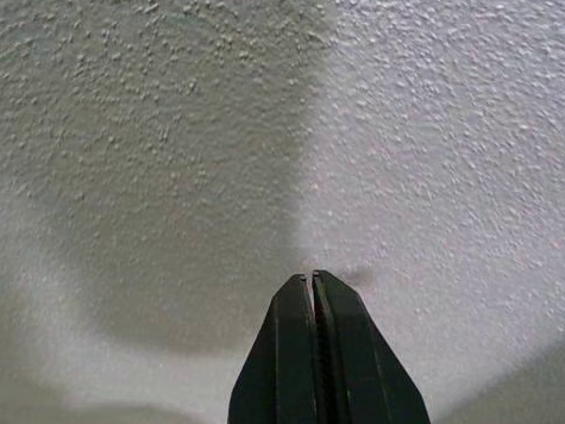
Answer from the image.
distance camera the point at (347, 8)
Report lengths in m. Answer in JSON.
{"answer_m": 0.130}

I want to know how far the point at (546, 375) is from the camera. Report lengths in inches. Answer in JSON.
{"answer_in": 12.4}

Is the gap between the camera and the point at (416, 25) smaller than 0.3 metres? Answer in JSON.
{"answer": true}

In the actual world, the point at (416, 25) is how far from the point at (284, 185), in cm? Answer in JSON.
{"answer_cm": 7.0}

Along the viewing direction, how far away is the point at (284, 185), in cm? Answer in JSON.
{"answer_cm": 17.9}

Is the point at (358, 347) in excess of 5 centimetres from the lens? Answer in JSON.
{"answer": true}

